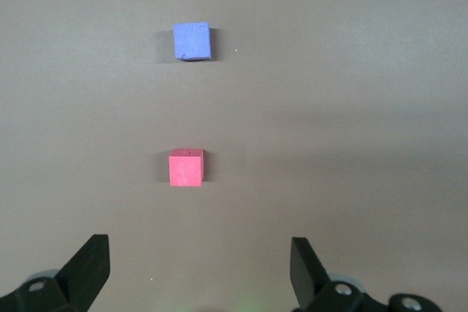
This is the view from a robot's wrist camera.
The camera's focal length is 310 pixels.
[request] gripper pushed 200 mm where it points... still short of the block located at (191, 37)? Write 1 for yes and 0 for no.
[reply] 1
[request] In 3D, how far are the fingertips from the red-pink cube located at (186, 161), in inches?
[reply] 16.6 in
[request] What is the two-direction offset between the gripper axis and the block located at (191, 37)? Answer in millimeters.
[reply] 40 mm to the left, 205 mm up
